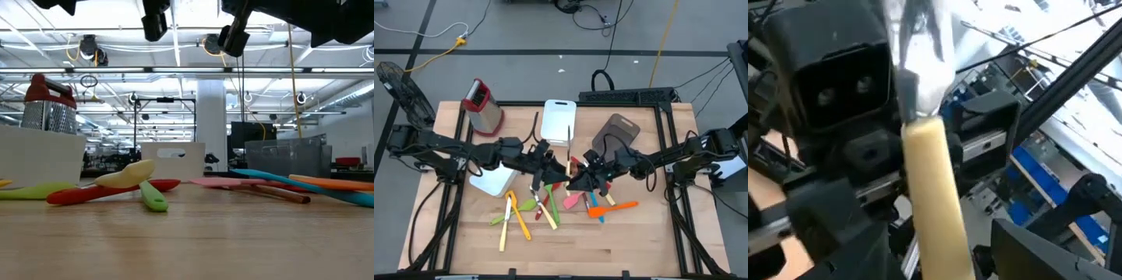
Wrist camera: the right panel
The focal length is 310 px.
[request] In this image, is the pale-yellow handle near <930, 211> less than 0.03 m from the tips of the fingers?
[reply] yep
